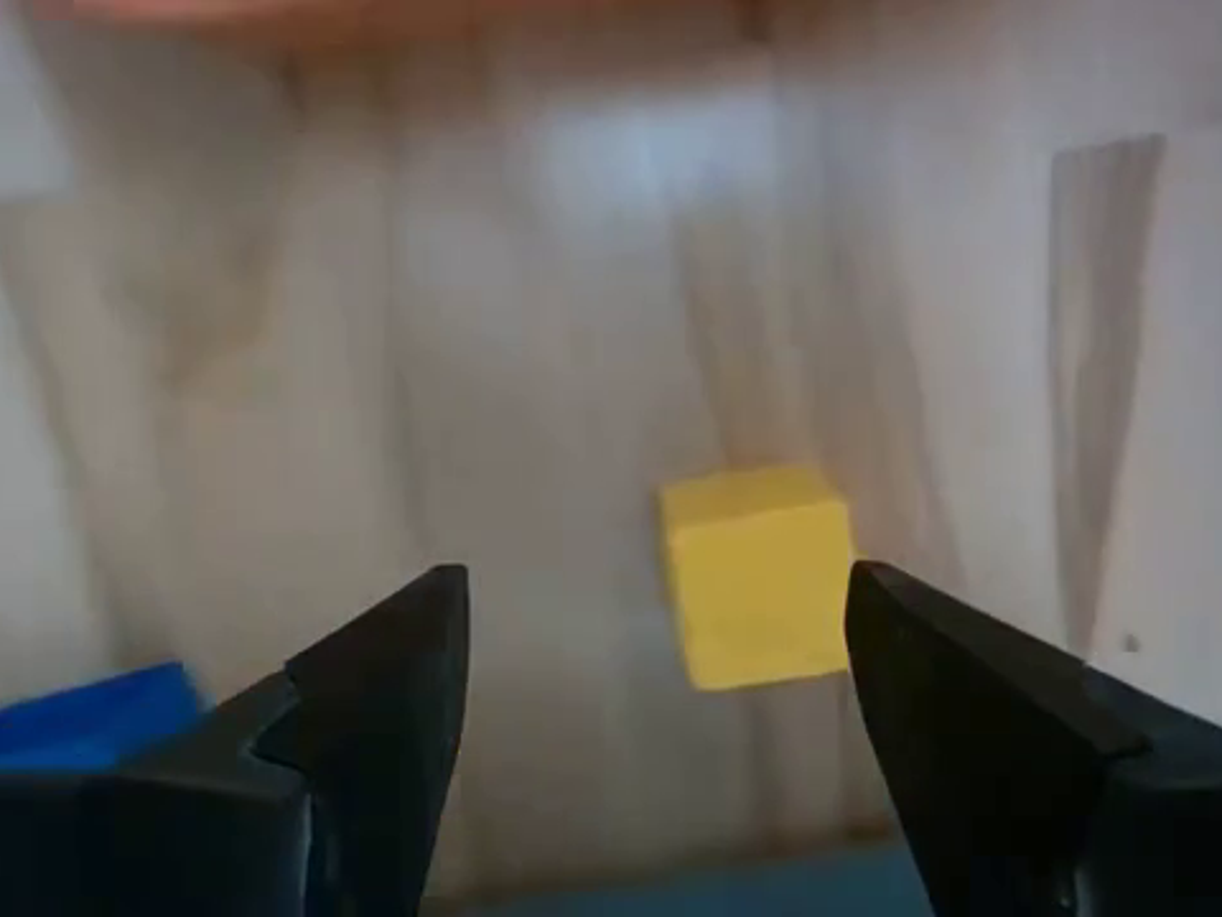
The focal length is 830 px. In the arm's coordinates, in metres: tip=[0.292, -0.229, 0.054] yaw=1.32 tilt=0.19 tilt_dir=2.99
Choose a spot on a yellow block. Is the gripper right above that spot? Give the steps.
Yellow block: at (759, 574)
Spot straight below the gripper: (632, 511)
Offset right in the picture ≈ 0.019 m
Offset up in the picture ≈ -0.003 m
Picture right, in the arm's axes = (cos(yaw), sin(yaw)) = (cos(1.32), sin(1.32)) = (0.248, 0.969)
Picture up, in the arm's axes = (-sin(yaw), cos(yaw)) = (-0.969, 0.248)
Move = offset right · picture right + offset up · picture up = 0.019 · (0.248, 0.969) + (-0.003) · (-0.969, 0.248) = (0.008, 0.018) m
New position = tip + move = (0.292, -0.229) + (0.008, 0.018) = (0.300, -0.211) m
Distance to move = √(0.008² + 0.018²) = 0.01970 m
Lined up (within 0.02 m)? 0.01970 < 0.02, so yes
